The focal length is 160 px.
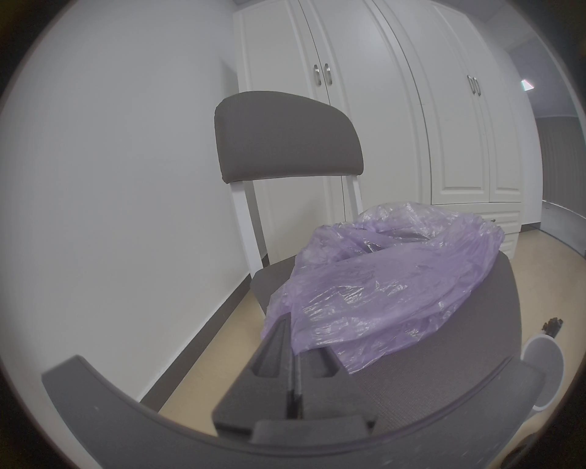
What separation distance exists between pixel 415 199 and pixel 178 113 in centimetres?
105.0

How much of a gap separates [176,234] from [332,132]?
0.64m

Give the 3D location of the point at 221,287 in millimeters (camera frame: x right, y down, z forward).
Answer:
(-367, 267, 751)

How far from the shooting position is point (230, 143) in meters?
0.24

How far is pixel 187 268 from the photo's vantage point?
569 millimetres

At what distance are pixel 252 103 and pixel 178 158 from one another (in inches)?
19.67

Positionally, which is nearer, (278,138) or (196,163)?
(278,138)

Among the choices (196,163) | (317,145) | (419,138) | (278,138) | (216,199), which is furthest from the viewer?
(216,199)

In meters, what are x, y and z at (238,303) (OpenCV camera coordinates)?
(-0.315, 0.393, 0.850)

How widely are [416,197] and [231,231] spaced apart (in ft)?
3.11

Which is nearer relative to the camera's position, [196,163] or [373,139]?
[373,139]

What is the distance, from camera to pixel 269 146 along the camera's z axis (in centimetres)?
27.2

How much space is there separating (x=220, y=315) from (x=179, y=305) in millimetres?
247

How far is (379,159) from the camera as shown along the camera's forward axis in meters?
0.56

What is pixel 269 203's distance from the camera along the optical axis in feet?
2.37

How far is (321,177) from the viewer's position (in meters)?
0.64

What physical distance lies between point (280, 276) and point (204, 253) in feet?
1.84

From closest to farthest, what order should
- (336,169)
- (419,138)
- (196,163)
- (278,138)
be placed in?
(278,138), (336,169), (419,138), (196,163)

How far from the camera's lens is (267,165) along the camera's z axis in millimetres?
276

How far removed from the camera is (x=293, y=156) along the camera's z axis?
30.0 cm

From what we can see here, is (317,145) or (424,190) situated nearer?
(317,145)

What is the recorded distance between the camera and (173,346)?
1.385 feet

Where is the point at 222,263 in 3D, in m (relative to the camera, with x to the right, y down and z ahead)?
(-0.369, 0.150, 0.784)
